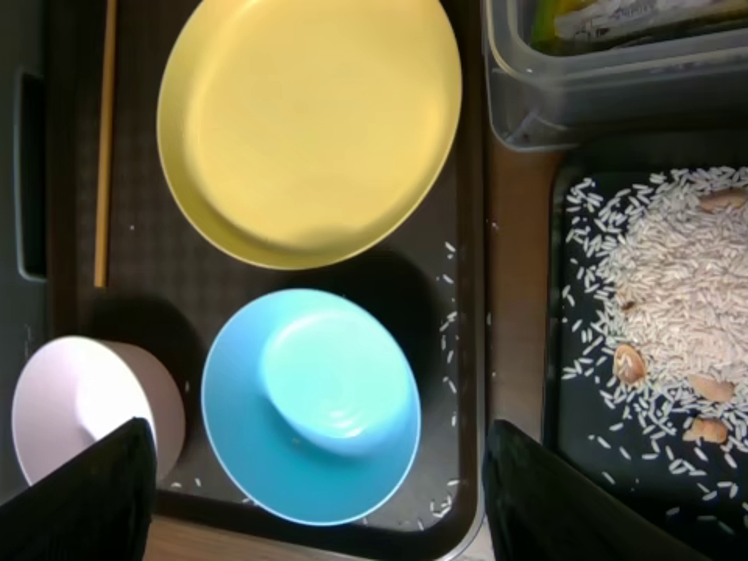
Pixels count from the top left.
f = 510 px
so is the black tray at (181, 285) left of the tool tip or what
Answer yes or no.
yes

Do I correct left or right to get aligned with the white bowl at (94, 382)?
left

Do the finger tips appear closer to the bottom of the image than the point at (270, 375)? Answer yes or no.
yes

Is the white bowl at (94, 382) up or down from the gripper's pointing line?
down

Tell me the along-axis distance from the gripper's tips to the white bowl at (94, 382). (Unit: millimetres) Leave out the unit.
213

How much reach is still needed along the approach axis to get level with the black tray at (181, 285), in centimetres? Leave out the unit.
23.2

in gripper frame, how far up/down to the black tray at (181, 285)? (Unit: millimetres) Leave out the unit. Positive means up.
-74

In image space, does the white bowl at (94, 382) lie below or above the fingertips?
above

